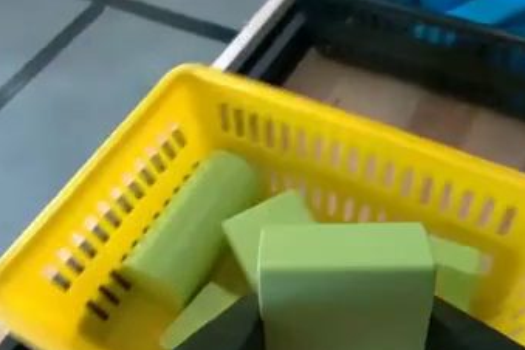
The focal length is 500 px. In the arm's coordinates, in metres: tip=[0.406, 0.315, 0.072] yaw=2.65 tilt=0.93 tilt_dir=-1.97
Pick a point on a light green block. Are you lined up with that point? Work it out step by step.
Light green block: at (343, 298)
Where the gripper would land if lowered vertically: (346, 319)
Offset right in the image ≈ 0.000 m
Offset up in the image ≈ -0.004 m
Image right, in the arm's axes = (cos(yaw), sin(yaw)) = (cos(2.65), sin(2.65)) = (-0.882, 0.472)
Image up, in the arm's axes = (-sin(yaw), cos(yaw)) = (-0.472, -0.882)
Move = offset right × image right + offset up × image up = 0.000 × (-0.882, 0.472) + (-0.004) × (-0.472, -0.882) = (0.002, 0.004) m
Goal = tip + move = (0.406, 0.315) + (0.002, 0.004) = (0.408, 0.319) m
Distance to move = √(0.002² + 0.004²) = 0.004 m
Lined up (within 0.02 m)? 0.004 < 0.02, so yes
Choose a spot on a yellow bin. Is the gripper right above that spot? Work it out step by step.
Yellow bin: at (96, 228)
Where the gripper would land if lowered vertically: (346, 319)
Offset right in the image ≈ -0.087 m
Offset up in the image ≈ 0.054 m
Image right, in the arm's axes = (cos(yaw), sin(yaw)) = (cos(2.65), sin(2.65)) = (-0.882, 0.472)
Image up, in the arm's axes = (-sin(yaw), cos(yaw)) = (-0.472, -0.882)
Move = offset right × image right + offset up × image up = -0.087 × (-0.882, 0.472) + 0.054 × (-0.472, -0.882) = (0.051, -0.089) m
Goal = tip + move = (0.406, 0.315) + (0.051, -0.089) = (0.457, 0.226) m
Distance to move = √(0.051² + (-0.089)²) = 0.103 m
Lined up (within 0.02 m)? 0.103 ≥ 0.02, so no
